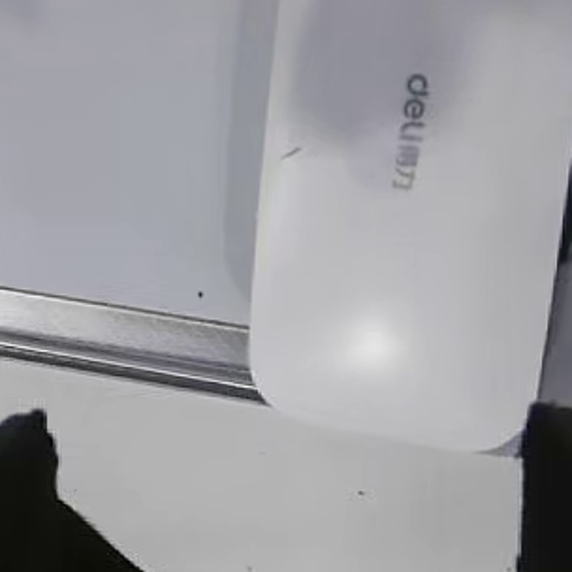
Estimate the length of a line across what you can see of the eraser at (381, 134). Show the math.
Real span ≈ 6.1 cm
Endpoints: (268, 119), (570, 159)
Apparent span = √((570 - 268)² + (159 - 119)²) = 305 px
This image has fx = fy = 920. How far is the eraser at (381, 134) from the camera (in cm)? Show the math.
Depth = focal length × real span / apparent span = 920 × 6.1 / 305 = 18.4 cm
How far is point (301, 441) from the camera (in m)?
0.243
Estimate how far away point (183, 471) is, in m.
0.253
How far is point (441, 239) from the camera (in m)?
0.185
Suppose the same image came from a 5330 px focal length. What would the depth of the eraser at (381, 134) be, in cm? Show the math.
Depth = focal length × real span / apparent span = 5330 × 6.1 / 305 = 106.6 cm
